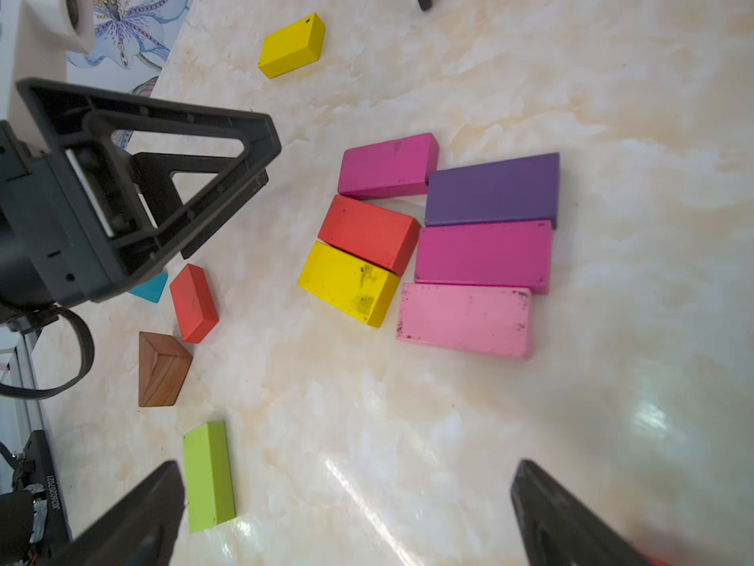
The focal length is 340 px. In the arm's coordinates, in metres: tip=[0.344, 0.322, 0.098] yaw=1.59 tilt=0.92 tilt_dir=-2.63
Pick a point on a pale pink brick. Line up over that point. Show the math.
Pale pink brick: at (464, 319)
Going straight down, the gripper lands at: (443, 454)
Gap right in the image: about 0.020 m
Gap up in the image: about 0.057 m
Image right, in the arm's axes = (cos(yaw), sin(yaw)) = (cos(1.59), sin(1.59)) = (-0.019, 1.000)
Image up, in the arm's axes = (-sin(yaw), cos(yaw)) = (-1.000, -0.019)
Move = gap right * image right + gap up * image up = 0.020 * (-0.019, 1.000) + 0.057 * (-1.000, -0.019) = (-0.057, 0.019) m
New position = tip + move = (0.344, 0.322) + (-0.057, 0.019) = (0.287, 0.341) m
Length of the move = sqrt((-0.057)^2 + 0.019^2) = 0.060 m
Lined up to begin with (within 0.02 m)? 0.060 >= 0.02, so no
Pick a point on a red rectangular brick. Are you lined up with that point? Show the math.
Red rectangular brick: at (370, 234)
Going straight down, the gripper lands at: (443, 454)
Gap right in the image: about -0.029 m
Gap up in the image: about 0.111 m
Image right, in the arm's axes = (cos(yaw), sin(yaw)) = (cos(1.59), sin(1.59)) = (-0.019, 1.000)
Image up, in the arm's axes = (-sin(yaw), cos(yaw)) = (-1.000, -0.019)
Move = gap right * image right + gap up * image up = -0.029 * (-0.019, 1.000) + 0.111 * (-1.000, -0.019) = (-0.110, -0.031) m
New position = tip + move = (0.344, 0.322) + (-0.110, -0.031) = (0.234, 0.291) m
Length of the move = sqrt((-0.110)^2 + (-0.031)^2) = 0.114 m
Lined up (within 0.02 m)? 0.114 >= 0.02, so no
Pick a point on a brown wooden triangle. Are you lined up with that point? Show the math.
Brown wooden triangle: at (160, 368)
Going straight down, the gripper lands at: (443, 454)
Gap right in the image: about -0.215 m
Gap up in the image: about 0.047 m
Image right, in the arm's axes = (cos(yaw), sin(yaw)) = (cos(1.59), sin(1.59)) = (-0.019, 1.000)
Image up, in the arm's axes = (-sin(yaw), cos(yaw)) = (-1.000, -0.019)
Move = gap right * image right + gap up * image up = -0.215 * (-0.019, 1.000) + 0.047 * (-1.000, -0.019) = (-0.043, -0.216) m
New position = tip + move = (0.344, 0.322) + (-0.043, -0.216) = (0.301, 0.106) m
Length of the move = sqrt((-0.043)^2 + (-0.216)^2) = 0.220 m
Lined up (within 0.02 m)? 0.220 >= 0.02, so no
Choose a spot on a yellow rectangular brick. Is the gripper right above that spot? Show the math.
Yellow rectangular brick: at (348, 283)
Going straight down, the gripper lands at: (443, 454)
Gap right in the image: about -0.044 m
Gap up in the image: about 0.085 m
Image right, in the arm's axes = (cos(yaw), sin(yaw)) = (cos(1.59), sin(1.59)) = (-0.019, 1.000)
Image up, in the arm's axes = (-sin(yaw), cos(yaw)) = (-1.000, -0.019)
Move = gap right * image right + gap up * image up = -0.044 * (-0.019, 1.000) + 0.085 * (-1.000, -0.019) = (-0.084, -0.046) m
New position = tip + move = (0.344, 0.322) + (-0.084, -0.046) = (0.260, 0.276) m
Length of the move = sqrt((-0.084)^2 + (-0.046)^2) = 0.096 m
Lined up (within 0.02 m)? 0.096 >= 0.02, so no
